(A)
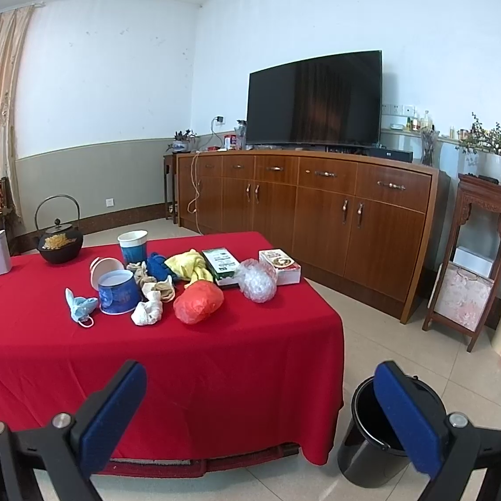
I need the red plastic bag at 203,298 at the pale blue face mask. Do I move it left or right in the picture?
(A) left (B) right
A
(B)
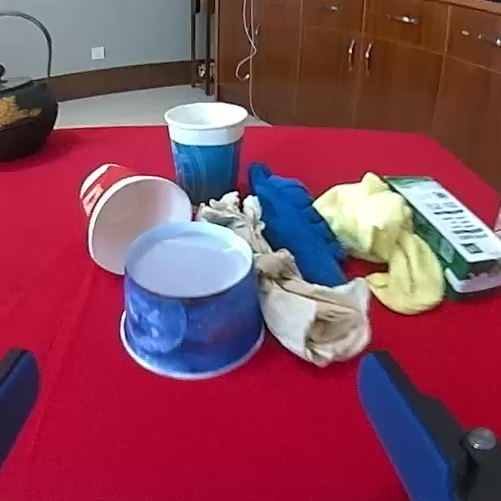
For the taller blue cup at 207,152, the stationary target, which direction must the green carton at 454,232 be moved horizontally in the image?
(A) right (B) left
B
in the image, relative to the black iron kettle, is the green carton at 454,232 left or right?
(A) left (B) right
B
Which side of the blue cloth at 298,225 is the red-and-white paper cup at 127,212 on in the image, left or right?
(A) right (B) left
B
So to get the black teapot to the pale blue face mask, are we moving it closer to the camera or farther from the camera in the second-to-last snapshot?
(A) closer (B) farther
A
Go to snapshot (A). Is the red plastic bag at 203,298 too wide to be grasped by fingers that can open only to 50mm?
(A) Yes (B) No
A
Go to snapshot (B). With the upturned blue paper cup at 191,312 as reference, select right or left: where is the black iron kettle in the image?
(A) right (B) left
B
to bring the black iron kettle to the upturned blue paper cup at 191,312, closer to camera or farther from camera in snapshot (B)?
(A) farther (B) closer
B
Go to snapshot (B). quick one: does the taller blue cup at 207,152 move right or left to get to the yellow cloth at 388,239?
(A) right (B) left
A
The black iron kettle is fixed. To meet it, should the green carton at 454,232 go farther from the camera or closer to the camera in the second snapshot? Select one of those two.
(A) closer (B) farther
B
